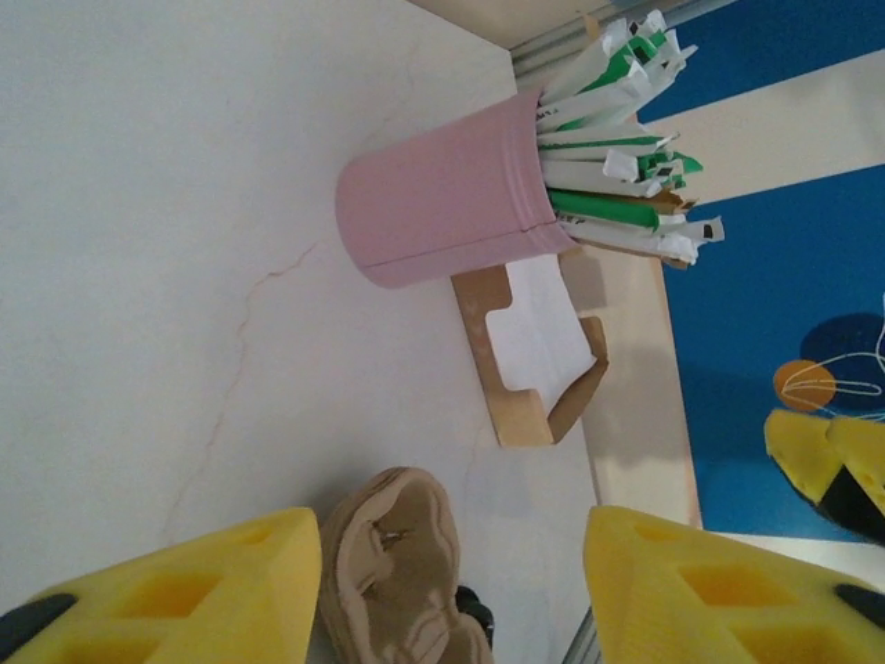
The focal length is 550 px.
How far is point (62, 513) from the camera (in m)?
0.229
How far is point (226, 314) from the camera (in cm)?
30.5
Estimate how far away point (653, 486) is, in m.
0.735
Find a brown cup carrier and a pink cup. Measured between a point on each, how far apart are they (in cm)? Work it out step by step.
Brown cup carrier: pixel (392, 552), depth ~ 36.7 cm
Pink cup: pixel (450, 201), depth ~ 33.9 cm
Offset in the image plane ~ 23.4 cm
Depth offset = 36.7 - 33.9 = 2.8 cm
Straight-line distance = sqrt(offset in the image plane**2 + depth offset**2) = sqrt(23.4**2 + 2.8**2) = 23.6 cm
